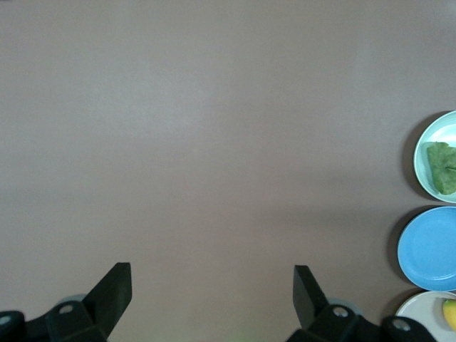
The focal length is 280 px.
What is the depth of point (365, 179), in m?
0.612
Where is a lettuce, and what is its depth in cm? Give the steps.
Location: (442, 167)
Opposite edges: (441, 142), (441, 194)
Size in the image = 194 - 142 = 52 px
Physical size: about 11.1 cm
Distance = focal length * physical size / size in the image = 280 * 11.1 / 52 = 59.8 cm
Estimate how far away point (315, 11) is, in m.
0.568
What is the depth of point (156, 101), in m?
0.612
